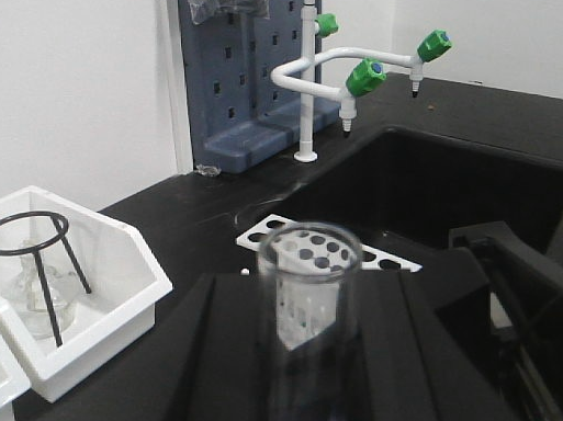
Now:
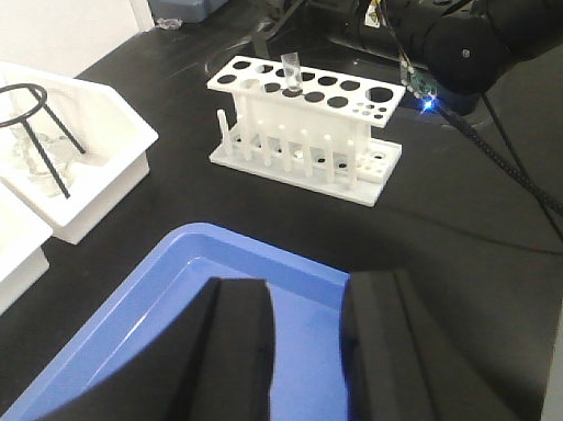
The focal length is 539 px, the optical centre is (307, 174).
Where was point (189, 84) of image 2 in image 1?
[215, 234]
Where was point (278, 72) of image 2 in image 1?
[311, 239]
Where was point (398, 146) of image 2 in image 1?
hidden
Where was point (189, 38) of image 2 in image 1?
[224, 188]
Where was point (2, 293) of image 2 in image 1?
out of view
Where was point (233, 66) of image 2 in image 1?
[266, 224]
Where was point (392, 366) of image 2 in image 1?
on the gripper
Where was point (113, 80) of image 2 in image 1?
[139, 219]
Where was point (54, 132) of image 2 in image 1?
[65, 266]
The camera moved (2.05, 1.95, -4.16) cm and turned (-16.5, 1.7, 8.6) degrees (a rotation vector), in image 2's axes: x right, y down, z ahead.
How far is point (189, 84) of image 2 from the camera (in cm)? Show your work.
Match in image 1: (215, 234)
Lens distortion: small
With the camera's turn undone = (215, 234) rotated by (16.5, -1.7, -8.6) degrees = (196, 93)
Parallax in y = 93 - 84 = 9 px, too small to triangulate
Depth ~ 80.5 cm
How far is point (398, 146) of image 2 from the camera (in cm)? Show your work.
Match in image 1: hidden, so can't triangulate
Depth ~ 64.5 cm
